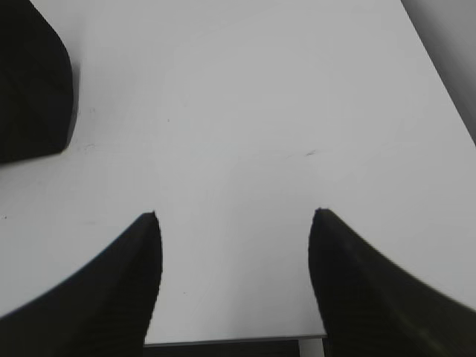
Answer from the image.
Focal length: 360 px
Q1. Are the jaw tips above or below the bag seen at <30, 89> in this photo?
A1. The jaw tips appear below the bag seen at <30, 89> in the photo.

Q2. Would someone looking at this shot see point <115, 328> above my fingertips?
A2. No.

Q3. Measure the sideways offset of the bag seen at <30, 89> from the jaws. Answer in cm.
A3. My estimate is 19.8 centimeters to the left.

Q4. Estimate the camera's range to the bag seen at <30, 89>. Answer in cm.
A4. It's 36.2 centimeters away.

